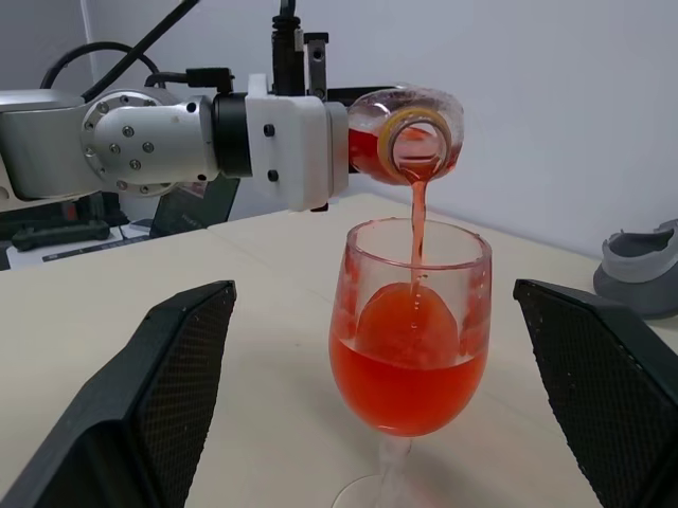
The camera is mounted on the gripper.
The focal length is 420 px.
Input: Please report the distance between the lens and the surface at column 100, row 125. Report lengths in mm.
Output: roughly 206 millimetres
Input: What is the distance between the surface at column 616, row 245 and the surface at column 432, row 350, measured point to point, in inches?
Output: roughly 16.2 inches
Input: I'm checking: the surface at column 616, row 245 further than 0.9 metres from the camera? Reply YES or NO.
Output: NO
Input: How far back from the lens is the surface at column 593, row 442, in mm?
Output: roughly 71 millimetres
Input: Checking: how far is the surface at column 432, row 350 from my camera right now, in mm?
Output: roughly 161 millimetres
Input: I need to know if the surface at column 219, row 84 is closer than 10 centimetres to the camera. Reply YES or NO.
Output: NO
